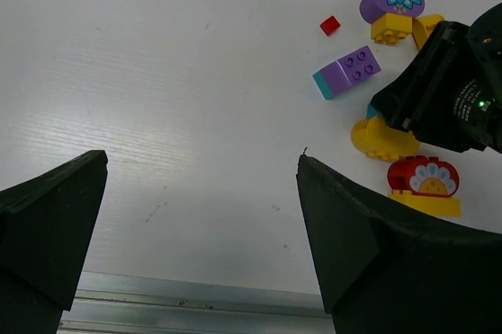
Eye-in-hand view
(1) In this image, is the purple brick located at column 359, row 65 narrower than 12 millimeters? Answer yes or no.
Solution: No
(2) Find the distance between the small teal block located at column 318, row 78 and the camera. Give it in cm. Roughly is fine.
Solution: Roughly 39 centimeters
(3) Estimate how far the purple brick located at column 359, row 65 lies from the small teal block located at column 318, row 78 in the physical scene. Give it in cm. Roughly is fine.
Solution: Roughly 4 centimeters
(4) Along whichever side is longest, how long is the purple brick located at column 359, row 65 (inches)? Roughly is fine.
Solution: Roughly 2 inches
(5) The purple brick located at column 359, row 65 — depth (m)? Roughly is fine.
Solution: Roughly 0.37 meters
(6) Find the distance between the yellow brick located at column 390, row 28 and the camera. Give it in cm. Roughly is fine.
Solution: Roughly 39 centimeters
